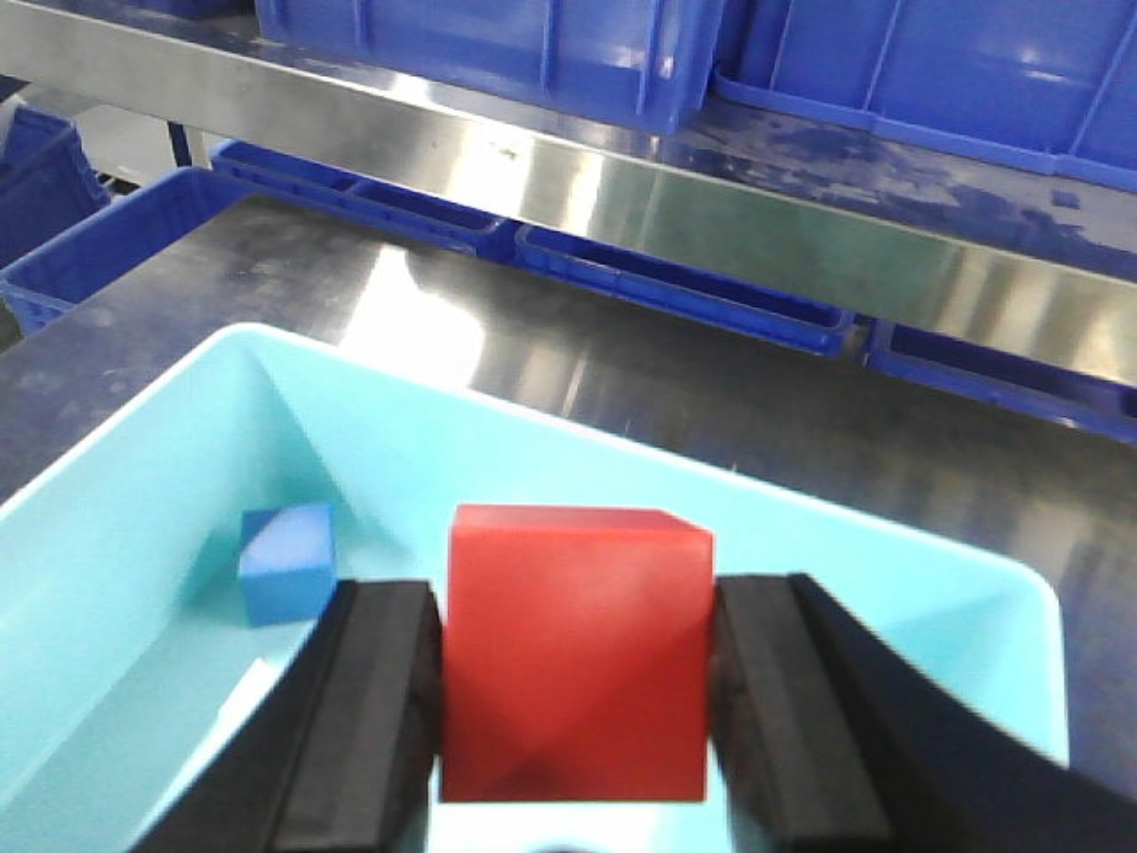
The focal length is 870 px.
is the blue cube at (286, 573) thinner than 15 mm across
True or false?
False
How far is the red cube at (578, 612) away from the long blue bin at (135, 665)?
~299 mm
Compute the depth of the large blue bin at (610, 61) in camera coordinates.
~548 mm
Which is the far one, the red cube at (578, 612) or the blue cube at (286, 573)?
The blue cube
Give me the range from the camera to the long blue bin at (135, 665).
~344 mm
